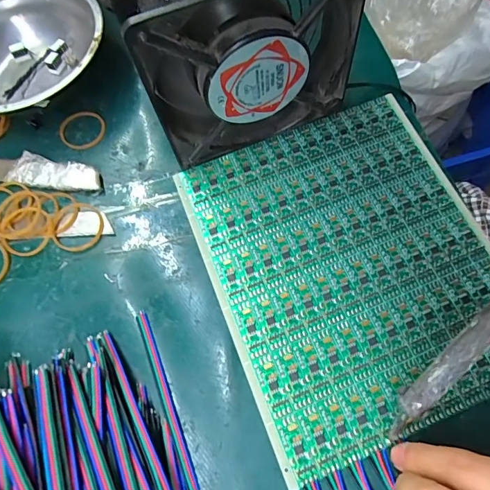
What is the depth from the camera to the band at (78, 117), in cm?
28.8
